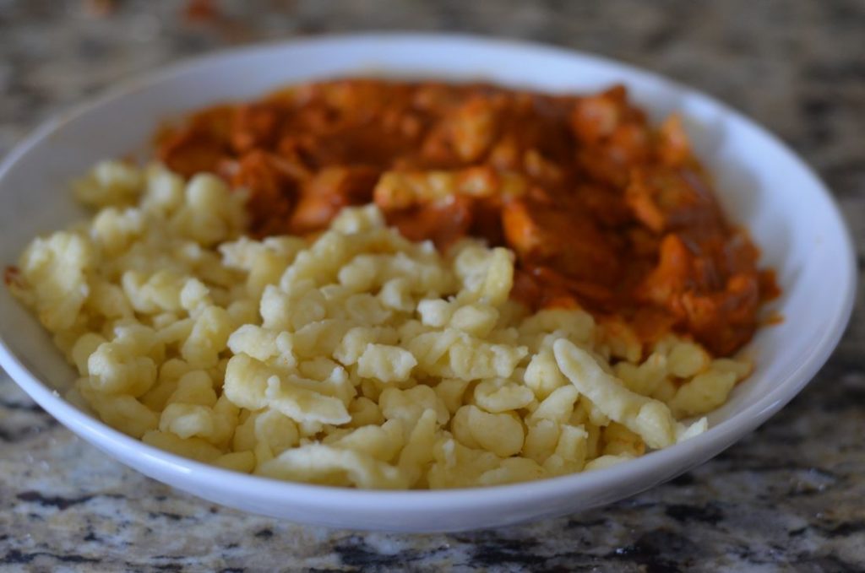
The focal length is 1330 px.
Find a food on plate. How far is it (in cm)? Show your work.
Pixel: (404, 288)
Edge pixels: (9, 288), (772, 283)
Apparent span = sqrt((772 - 9)^2 + (288 - 283)^2) = 763 px
Actual span ≈ 18.0 cm
Depth = focal length * actual span / apparent span = 1330 * 18.0 / 763 = 31.4 cm
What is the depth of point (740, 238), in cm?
35.2
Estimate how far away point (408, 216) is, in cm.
34.2
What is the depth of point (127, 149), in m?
0.376
